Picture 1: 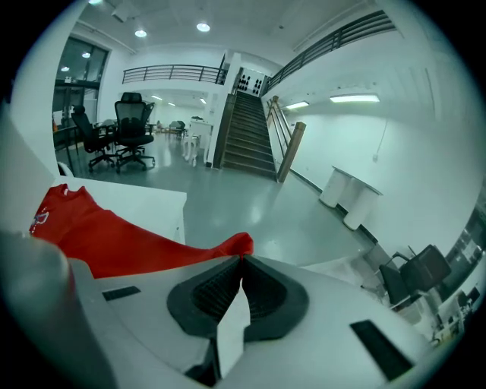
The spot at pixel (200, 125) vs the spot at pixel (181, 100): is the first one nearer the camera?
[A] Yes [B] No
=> [A] Yes
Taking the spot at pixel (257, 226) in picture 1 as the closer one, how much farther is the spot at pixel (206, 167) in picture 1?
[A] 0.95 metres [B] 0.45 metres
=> [A] 0.95 metres
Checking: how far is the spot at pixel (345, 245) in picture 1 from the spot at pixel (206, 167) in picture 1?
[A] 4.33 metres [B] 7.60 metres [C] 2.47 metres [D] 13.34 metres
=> [C] 2.47 metres
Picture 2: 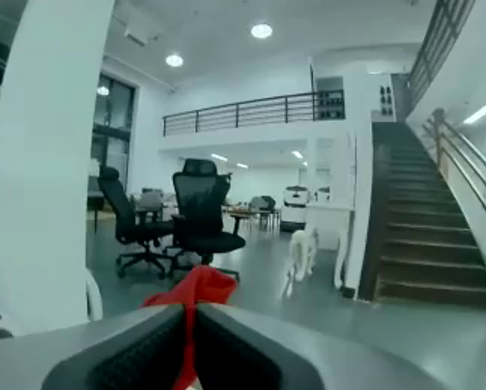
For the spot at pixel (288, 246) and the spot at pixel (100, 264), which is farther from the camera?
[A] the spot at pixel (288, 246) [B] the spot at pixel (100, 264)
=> [A] the spot at pixel (288, 246)
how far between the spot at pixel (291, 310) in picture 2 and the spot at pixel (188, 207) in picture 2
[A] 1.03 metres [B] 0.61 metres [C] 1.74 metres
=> [A] 1.03 metres
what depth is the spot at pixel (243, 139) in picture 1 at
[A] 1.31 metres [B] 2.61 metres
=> [B] 2.61 metres
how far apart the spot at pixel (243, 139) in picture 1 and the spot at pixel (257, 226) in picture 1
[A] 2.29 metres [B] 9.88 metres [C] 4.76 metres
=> [A] 2.29 metres
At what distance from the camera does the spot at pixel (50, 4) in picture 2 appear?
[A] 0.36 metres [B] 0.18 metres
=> [A] 0.36 metres
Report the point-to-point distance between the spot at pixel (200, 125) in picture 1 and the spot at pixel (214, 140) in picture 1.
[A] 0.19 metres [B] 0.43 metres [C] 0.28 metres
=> [B] 0.43 metres
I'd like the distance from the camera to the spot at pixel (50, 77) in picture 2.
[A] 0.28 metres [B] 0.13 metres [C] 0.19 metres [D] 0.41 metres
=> [D] 0.41 metres
